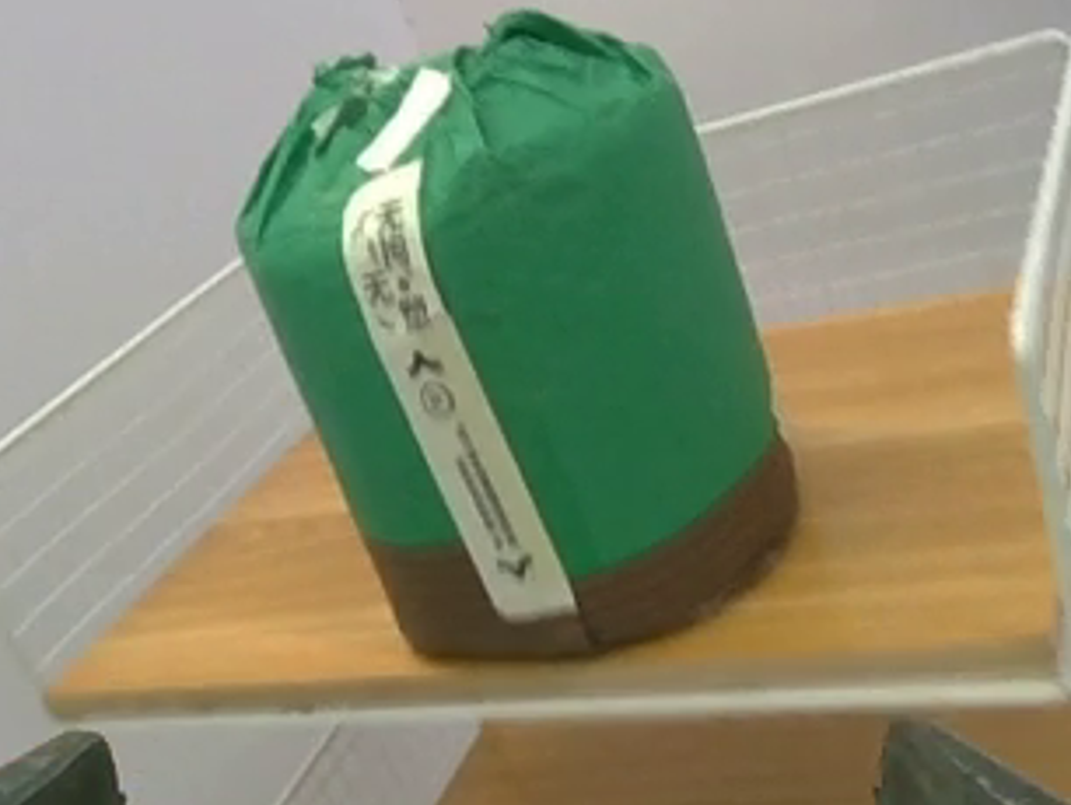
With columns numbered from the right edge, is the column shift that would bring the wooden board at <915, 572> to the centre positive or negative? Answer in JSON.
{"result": "positive"}

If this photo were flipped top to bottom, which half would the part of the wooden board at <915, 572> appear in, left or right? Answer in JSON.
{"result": "right"}

